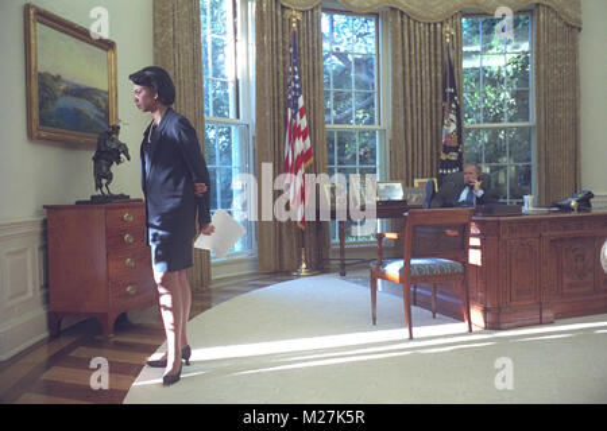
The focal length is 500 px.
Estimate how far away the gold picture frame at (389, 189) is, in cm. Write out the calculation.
Edges: (377, 191), (404, 191)
Physical size: about 36.2 cm
Size in pixels = 404 - 377 = 27 px
Distance = focal length * physical size / size in pixels = 500 * 36.2 / 27 = 670.4 cm
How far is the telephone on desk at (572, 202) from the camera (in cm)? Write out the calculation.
Edges: (551, 206), (591, 203)
Physical size: about 33.4 cm
Size in pixels = sqrt((591 - 551)^2 + (206 - 203)^2) = 40 px
Distance = focal length * physical size / size in pixels = 500 * 33.4 / 40 = 417.5 cm
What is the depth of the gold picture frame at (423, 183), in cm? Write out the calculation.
Edges: (413, 181), (438, 184)
Physical size: about 35.3 cm
Size in pixels = sqrt((438 - 413)^2 + (184 - 181)^2) = 25 px
Distance = focal length * physical size / size in pixels = 500 * 35.3 / 25 = 706.0 cm
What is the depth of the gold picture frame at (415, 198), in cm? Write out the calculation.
Edges: (405, 196), (425, 196)
Physical size: about 27.8 cm
Size in pixels = 425 - 405 = 20 px
Distance = focal length * physical size / size in pixels = 500 * 27.8 / 20 = 695.0 cm
